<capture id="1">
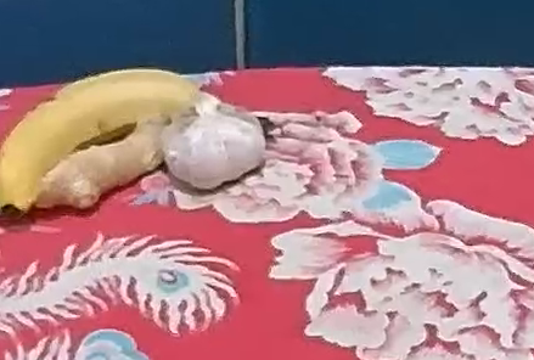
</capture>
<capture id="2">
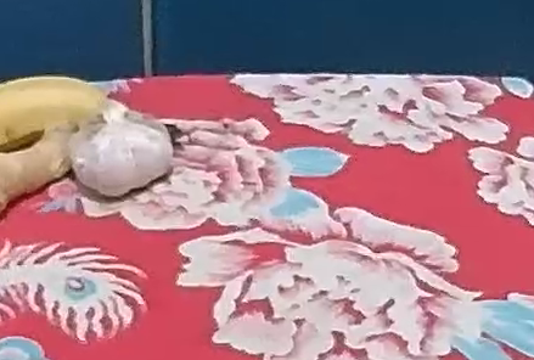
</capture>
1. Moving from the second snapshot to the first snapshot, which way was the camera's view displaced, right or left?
left
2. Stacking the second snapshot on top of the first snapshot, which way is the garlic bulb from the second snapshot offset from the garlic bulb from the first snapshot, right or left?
left
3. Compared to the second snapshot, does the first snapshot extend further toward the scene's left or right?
left
